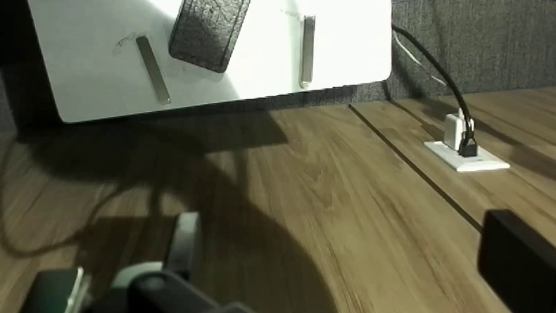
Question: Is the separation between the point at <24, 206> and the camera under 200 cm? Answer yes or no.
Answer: yes

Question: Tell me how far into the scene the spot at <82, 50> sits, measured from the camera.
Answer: 44 cm

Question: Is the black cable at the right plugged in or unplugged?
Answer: The black cable is plugged in.

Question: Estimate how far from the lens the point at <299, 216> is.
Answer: 70 cm

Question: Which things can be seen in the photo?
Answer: The photo shows a wood-grain surface, a white panel with a dark rectangular item and two narrow strips on it, a white outlet with plugs and cables, a grey textured backing, and dark objects along the edges.

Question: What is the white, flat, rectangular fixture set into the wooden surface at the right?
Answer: A power outlet

